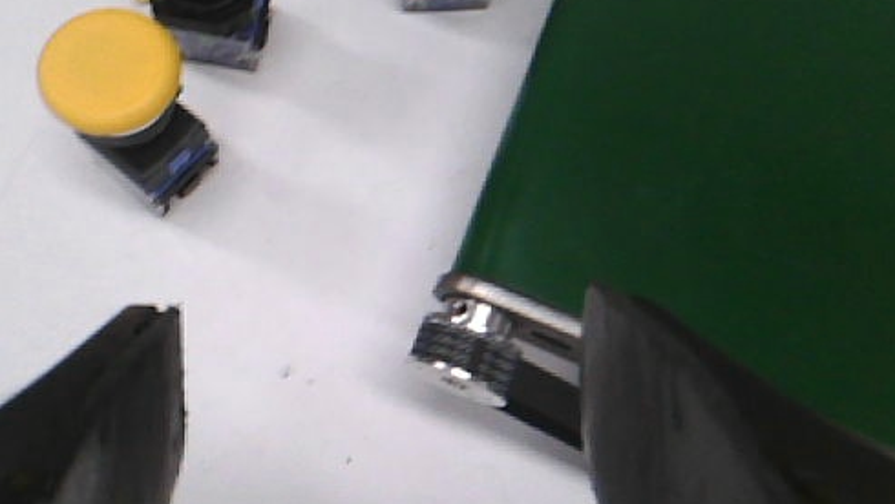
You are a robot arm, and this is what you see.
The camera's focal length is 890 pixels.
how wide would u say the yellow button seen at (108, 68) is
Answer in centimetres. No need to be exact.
4

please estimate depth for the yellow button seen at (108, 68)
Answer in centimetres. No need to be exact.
25

